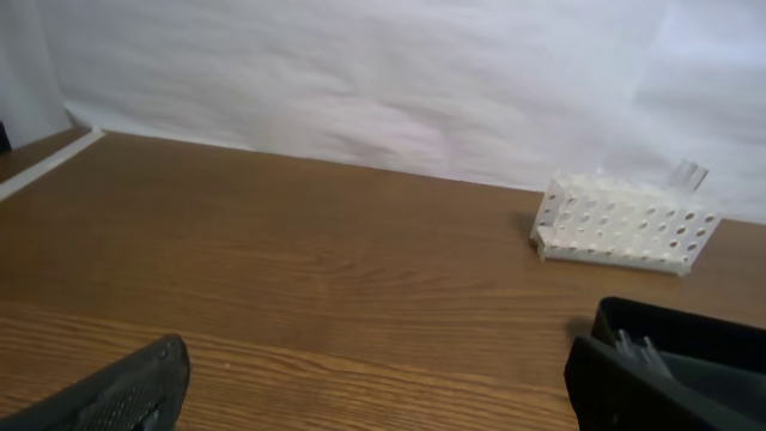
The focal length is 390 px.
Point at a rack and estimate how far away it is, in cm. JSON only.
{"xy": [624, 220], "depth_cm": 43.5}
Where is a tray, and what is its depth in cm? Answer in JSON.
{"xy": [682, 347], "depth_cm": 33.7}
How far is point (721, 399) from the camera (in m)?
0.306
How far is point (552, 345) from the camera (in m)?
0.343
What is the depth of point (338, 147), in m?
0.636
